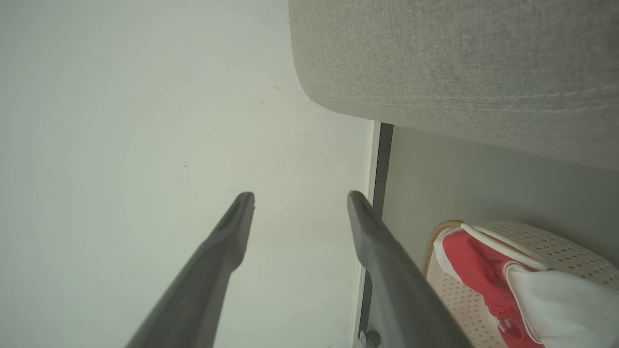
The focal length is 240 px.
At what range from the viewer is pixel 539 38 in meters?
0.082

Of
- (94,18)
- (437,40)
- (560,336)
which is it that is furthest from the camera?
(94,18)

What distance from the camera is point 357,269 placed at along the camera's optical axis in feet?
2.858

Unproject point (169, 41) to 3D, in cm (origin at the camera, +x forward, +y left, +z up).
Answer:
(48.6, 30.1, 32.6)

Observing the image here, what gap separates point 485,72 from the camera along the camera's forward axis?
0.109 m

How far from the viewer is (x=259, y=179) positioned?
655 millimetres

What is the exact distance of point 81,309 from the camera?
2.272ft

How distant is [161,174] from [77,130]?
198mm

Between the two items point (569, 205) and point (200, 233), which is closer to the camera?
point (569, 205)

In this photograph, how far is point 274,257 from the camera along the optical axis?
30.57 inches

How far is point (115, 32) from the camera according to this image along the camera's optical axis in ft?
1.501

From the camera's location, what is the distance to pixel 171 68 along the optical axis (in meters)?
0.508

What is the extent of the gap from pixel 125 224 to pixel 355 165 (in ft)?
2.189

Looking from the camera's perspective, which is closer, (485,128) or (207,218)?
(485,128)

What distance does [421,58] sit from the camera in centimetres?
13.8

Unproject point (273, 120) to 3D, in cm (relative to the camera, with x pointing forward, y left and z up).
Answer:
(59.9, 9.3, 18.7)

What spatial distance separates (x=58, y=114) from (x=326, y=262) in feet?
2.703

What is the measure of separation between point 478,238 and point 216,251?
365mm

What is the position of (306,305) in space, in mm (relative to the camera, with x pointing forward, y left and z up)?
(897, 12, -435)

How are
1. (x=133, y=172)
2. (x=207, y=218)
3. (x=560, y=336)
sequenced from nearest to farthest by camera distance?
(x=560, y=336) → (x=133, y=172) → (x=207, y=218)

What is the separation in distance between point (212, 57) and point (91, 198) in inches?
18.52

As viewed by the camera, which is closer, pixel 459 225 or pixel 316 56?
pixel 316 56

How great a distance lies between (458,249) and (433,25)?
343 millimetres
